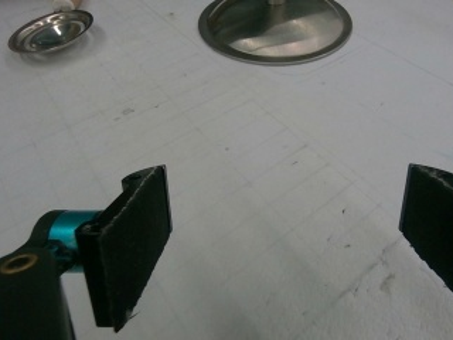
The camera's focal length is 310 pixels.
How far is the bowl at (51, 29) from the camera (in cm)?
26.7
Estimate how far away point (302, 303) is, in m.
0.142
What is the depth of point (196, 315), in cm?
14.0
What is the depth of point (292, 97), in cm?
23.1
